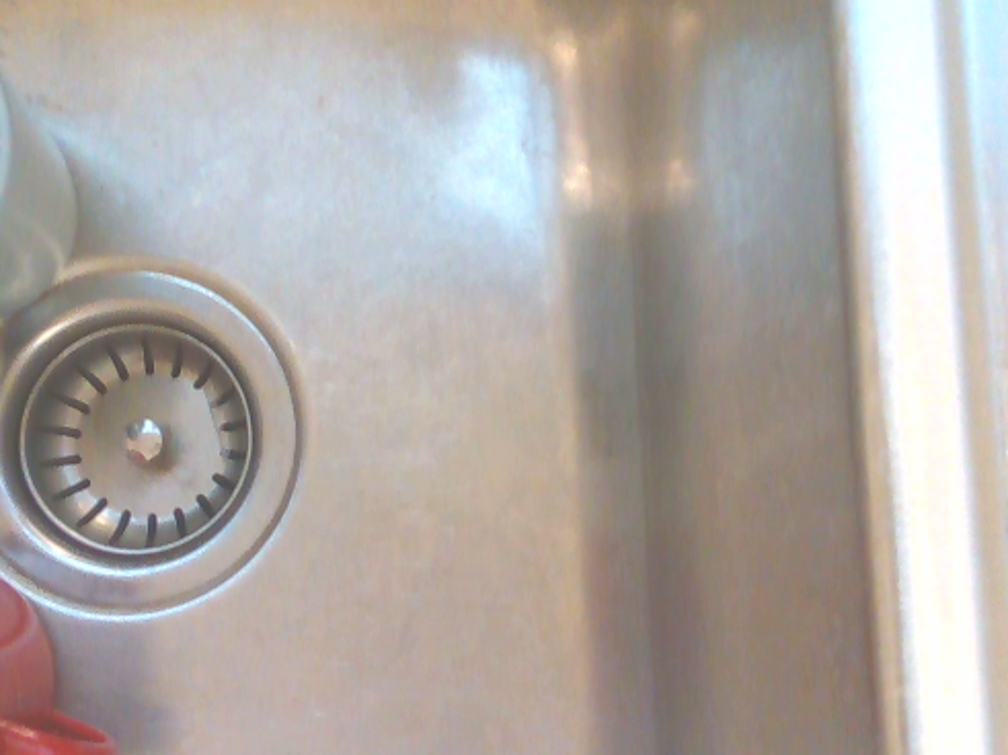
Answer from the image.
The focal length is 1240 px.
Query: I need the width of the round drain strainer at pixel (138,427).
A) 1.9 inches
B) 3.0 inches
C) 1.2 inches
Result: B) 3.0 inches
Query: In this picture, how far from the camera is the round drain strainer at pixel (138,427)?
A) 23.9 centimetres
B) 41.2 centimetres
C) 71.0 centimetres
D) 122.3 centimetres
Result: B) 41.2 centimetres
